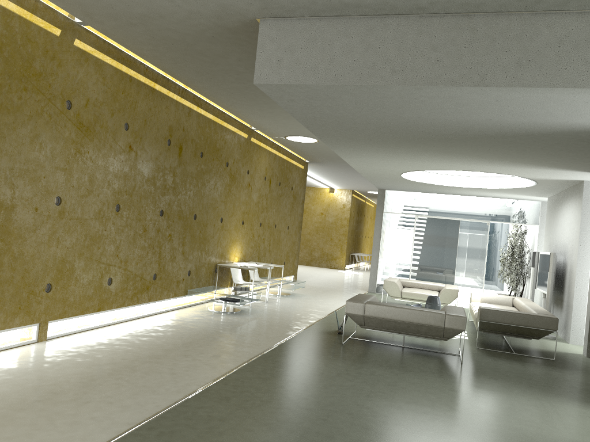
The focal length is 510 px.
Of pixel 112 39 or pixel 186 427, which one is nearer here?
pixel 186 427

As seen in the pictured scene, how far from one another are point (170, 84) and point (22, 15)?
2.58 m

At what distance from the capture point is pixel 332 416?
3.92 metres

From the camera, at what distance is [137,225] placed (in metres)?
6.64

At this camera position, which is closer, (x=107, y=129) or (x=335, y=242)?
(x=107, y=129)

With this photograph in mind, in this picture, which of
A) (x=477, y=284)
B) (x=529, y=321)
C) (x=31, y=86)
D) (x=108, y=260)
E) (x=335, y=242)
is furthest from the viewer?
(x=335, y=242)

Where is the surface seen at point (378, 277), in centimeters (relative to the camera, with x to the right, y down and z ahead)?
(216, 147, 1324)

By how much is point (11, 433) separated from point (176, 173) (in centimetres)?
481

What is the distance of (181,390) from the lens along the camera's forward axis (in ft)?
13.7

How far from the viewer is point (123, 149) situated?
622cm

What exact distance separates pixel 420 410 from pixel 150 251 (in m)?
4.23

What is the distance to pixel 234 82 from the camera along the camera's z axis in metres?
6.89

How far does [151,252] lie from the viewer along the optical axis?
702cm

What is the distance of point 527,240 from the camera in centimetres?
1374

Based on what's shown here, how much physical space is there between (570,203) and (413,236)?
4.26 m

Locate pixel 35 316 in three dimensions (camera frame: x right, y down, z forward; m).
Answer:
(-2.59, 0.96, 5.11)

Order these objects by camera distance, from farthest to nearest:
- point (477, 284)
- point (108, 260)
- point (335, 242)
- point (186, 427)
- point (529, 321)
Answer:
1. point (335, 242)
2. point (477, 284)
3. point (529, 321)
4. point (108, 260)
5. point (186, 427)

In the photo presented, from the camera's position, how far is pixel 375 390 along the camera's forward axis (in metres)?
4.70

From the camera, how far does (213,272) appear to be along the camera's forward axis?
353 inches

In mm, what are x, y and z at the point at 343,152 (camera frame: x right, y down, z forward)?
(771, -1082, 8095)

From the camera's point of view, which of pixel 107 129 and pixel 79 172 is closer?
pixel 79 172

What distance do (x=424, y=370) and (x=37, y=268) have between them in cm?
418

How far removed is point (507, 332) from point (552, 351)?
2.92ft
